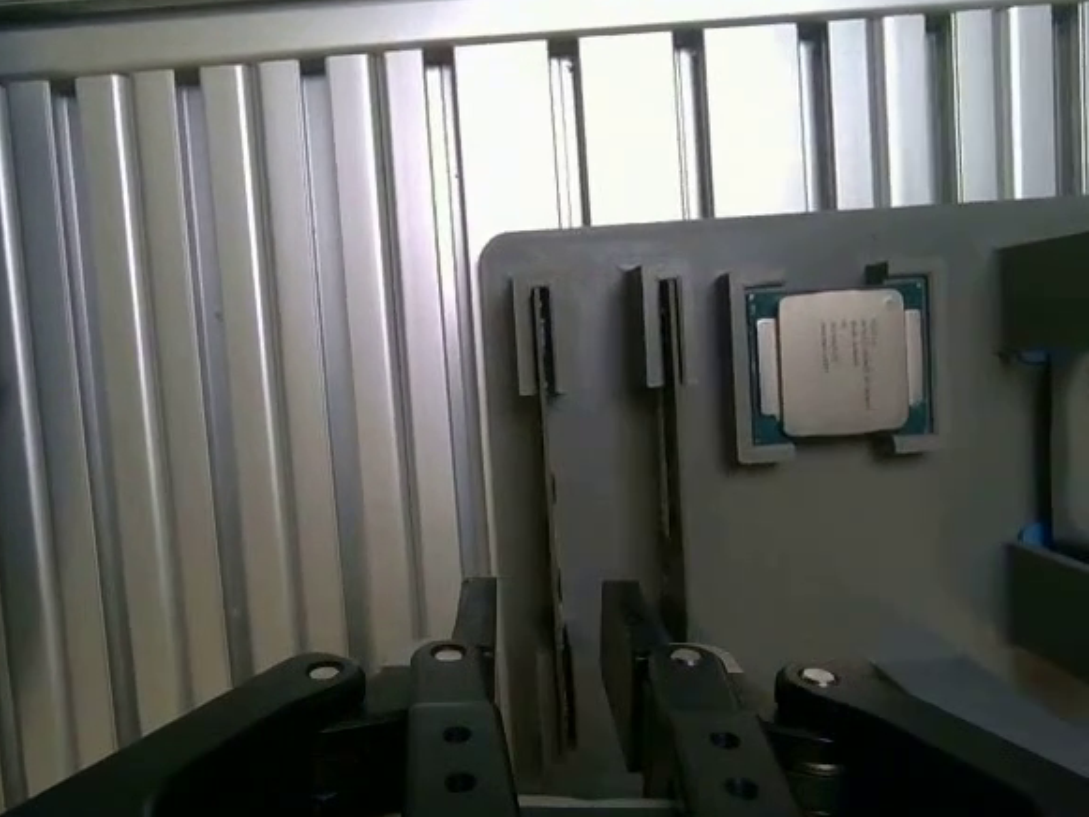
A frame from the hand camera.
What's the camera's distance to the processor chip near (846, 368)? 21.5 cm
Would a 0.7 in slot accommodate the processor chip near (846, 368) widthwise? no
